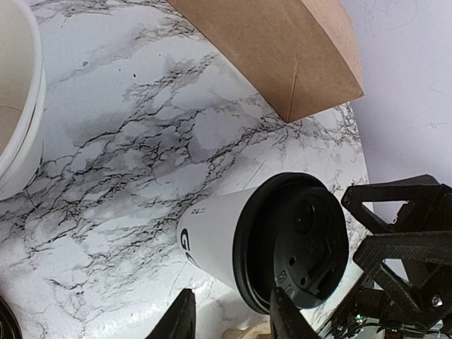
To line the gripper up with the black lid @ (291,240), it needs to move 3.0 cm to the right.
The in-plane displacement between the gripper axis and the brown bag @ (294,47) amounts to 6.7 cm to the right and 11.6 cm up.
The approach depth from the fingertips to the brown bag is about 19.8 cm.
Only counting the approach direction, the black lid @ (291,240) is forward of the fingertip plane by 2.8 cm.
